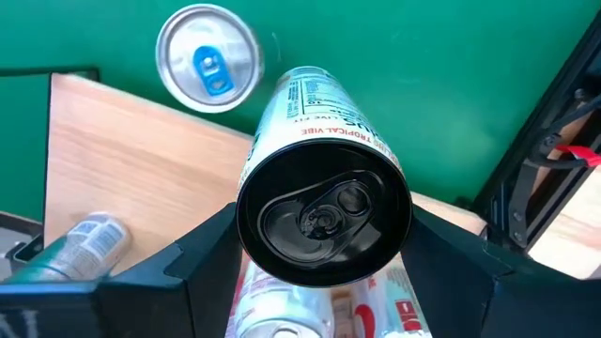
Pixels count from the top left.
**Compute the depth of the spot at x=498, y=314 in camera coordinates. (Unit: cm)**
6.1

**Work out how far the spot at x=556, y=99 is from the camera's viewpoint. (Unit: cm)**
27.6

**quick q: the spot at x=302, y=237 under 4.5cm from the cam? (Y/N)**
N.

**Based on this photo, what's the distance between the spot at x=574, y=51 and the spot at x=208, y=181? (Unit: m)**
0.352

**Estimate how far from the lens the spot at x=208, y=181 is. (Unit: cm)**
28.2

